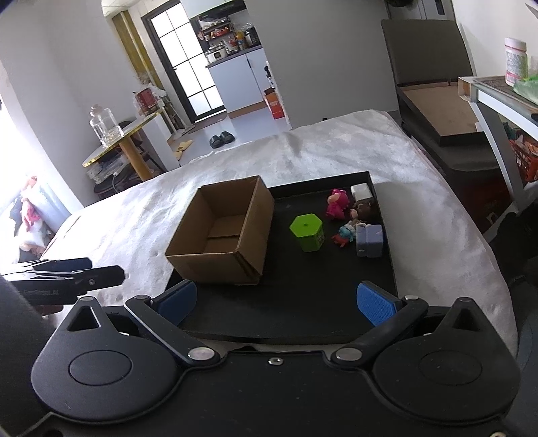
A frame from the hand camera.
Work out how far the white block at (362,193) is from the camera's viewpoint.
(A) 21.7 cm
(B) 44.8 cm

(B)

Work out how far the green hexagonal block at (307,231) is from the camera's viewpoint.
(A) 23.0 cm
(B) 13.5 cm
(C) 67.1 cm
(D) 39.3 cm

(D)

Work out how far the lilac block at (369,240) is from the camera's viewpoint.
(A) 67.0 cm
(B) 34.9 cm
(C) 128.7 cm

(B)

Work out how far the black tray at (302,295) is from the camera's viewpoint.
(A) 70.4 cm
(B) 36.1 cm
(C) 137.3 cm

(B)

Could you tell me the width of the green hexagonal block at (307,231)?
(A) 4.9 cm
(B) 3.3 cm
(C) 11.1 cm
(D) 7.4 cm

(A)

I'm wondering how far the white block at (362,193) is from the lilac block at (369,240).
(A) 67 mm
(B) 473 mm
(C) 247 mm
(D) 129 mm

(D)

